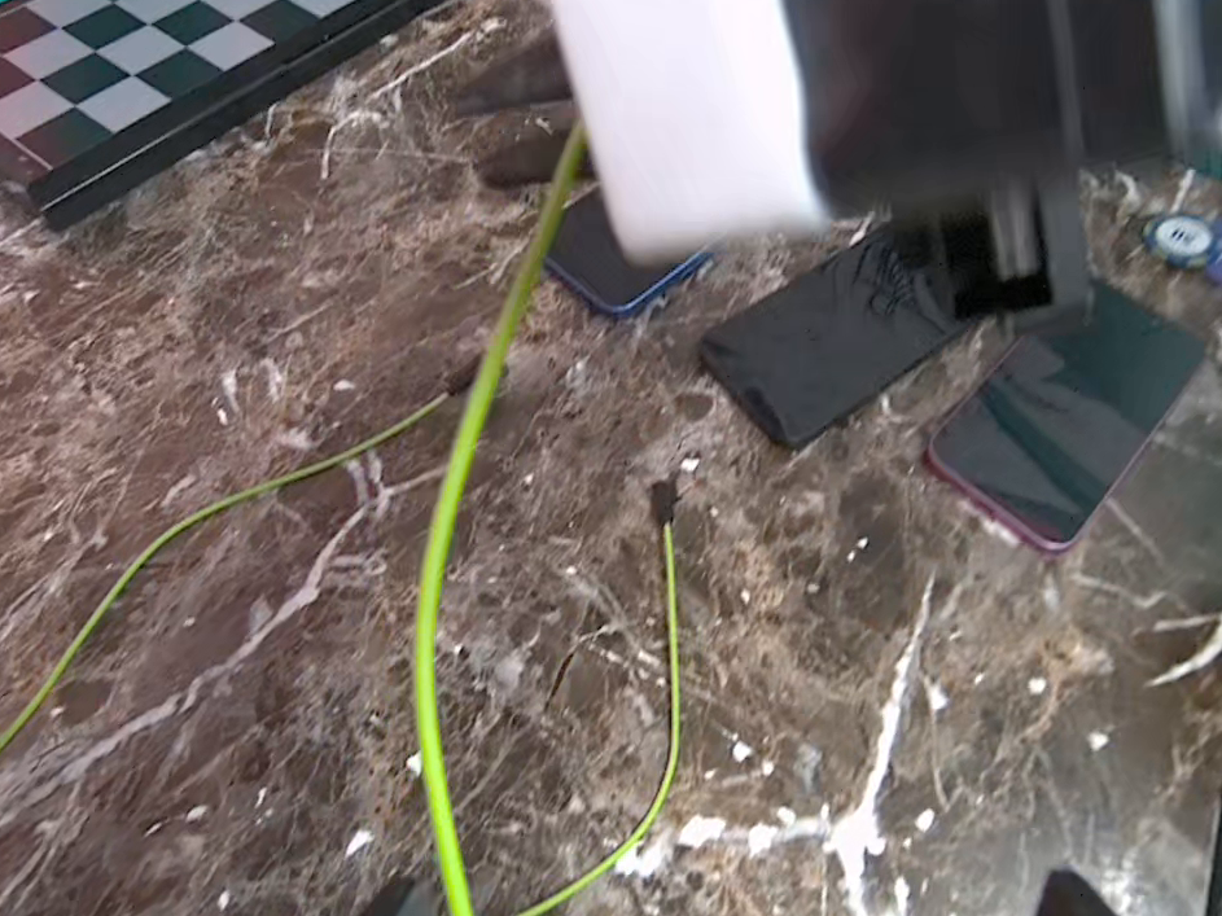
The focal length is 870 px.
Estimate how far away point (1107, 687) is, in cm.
33.2
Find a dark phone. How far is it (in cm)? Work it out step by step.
Location: (1037, 446)
Endpoints: (1002, 360), (1137, 457)
Apparent size = sqrt((1137 - 1002)**2 + (457 - 360)**2) = 166 px
Real size ~ 7.2 cm
Depth = focal length * real size / apparent size = 870 * 7.2 / 166 = 37.7 cm
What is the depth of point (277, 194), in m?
0.454
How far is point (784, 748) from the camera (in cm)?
31.1
